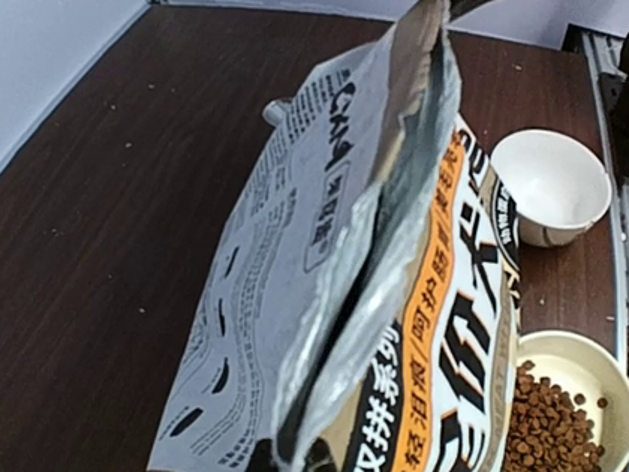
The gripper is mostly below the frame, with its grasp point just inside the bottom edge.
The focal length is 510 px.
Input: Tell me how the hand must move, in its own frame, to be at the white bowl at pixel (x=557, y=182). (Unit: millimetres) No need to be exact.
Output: 260 mm to the right / 78 mm down / 349 mm forward
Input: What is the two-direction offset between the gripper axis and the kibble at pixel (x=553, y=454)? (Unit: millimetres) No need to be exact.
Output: 179 mm to the right / 185 mm down
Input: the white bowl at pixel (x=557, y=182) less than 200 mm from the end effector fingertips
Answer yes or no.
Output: No
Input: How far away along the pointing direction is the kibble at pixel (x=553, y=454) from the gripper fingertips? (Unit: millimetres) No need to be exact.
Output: 123 mm
